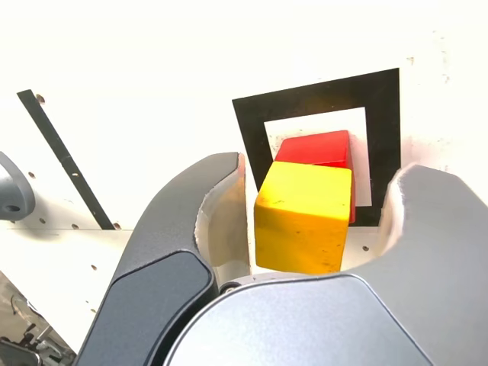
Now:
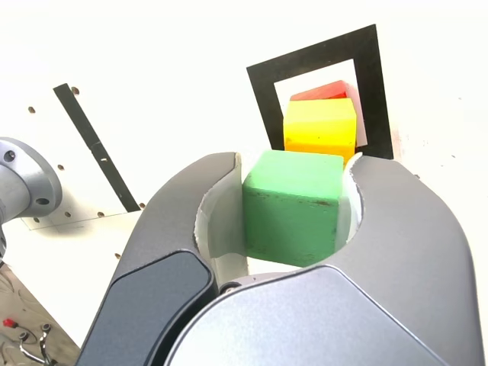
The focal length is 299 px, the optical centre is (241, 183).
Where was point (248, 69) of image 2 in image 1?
[234, 101]
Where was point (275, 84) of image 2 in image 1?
[265, 123]
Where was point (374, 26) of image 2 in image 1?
[396, 70]
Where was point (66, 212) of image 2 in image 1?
[41, 218]
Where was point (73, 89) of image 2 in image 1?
[38, 97]
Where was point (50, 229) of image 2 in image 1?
[27, 231]
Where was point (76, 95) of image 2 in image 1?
[42, 104]
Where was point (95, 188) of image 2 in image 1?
[68, 201]
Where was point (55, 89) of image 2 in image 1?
[19, 94]
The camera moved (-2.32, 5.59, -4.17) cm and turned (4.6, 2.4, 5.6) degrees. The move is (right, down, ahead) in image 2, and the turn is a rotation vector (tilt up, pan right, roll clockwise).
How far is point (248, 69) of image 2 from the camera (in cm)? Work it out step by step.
In image 1: (234, 101)
Lens distortion: small
With the camera's turn undone = (234, 101) rotated by (-4.6, -2.4, -5.6) degrees = (215, 128)
Parallax in y = 128 - 69 = 59 px
Pixels from centre = 128 - 183 = -55 px
Depth = (focal length · move down - pixels from centre · move ahead) / parallax = (299 · 5.59 - (-55) · (-4.17)) / 59 = (1671.41 - 229.35) / 59 = 1442.06 / 59 = 24.4 cm
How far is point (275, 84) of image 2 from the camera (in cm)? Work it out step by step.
In image 1: (265, 123)
Lens distortion: small
With the camera's turn undone = (265, 123) rotated by (-4.6, -2.4, -5.6) degrees = (248, 146)
Parallax in y = 146 - 84 = 62 px
Pixels from centre = 146 - 183 = -37 px
Depth = (focal length · move down - pixels from centre · move ahead) / parallax = (299 · 5.59 - (-37) · (-4.17)) / 62 = (1671.41 - 154.29) / 62 = 1517.12 / 62 = 24.5 cm
